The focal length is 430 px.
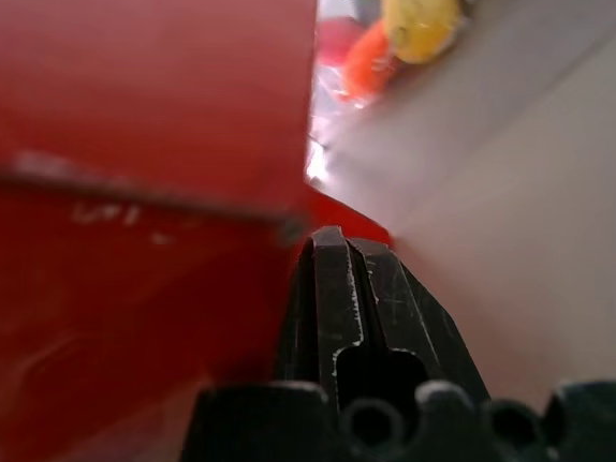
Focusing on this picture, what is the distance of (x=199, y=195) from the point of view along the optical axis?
0.081 m

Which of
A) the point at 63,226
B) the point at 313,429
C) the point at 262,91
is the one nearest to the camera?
the point at 313,429

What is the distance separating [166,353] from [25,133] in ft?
0.163

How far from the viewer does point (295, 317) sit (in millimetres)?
80

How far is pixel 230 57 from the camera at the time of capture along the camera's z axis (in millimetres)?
102

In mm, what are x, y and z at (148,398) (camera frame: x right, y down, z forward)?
(-33, 35, 90)

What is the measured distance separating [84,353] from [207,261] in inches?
1.13

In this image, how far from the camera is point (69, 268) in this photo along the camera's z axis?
0.251 feet

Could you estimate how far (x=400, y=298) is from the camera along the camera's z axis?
7.4 cm

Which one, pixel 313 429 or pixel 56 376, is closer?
pixel 313 429

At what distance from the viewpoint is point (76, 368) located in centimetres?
8.2

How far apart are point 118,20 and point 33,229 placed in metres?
0.052

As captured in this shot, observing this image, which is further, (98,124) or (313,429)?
(98,124)

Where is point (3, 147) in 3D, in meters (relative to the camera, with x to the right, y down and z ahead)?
(-0.054, -0.015, 0.075)

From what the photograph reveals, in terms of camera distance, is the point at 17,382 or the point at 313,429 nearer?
the point at 313,429

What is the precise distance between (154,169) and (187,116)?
0.054 feet

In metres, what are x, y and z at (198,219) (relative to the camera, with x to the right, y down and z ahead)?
(-0.021, -0.002, 0.081)

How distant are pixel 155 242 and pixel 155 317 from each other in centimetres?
1.6

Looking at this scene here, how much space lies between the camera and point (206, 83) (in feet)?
0.314

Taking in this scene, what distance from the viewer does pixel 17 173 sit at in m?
0.073

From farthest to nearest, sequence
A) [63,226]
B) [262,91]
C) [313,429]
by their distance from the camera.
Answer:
[262,91], [63,226], [313,429]

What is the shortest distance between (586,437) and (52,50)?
11.3 centimetres

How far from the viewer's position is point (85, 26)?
0.300 feet
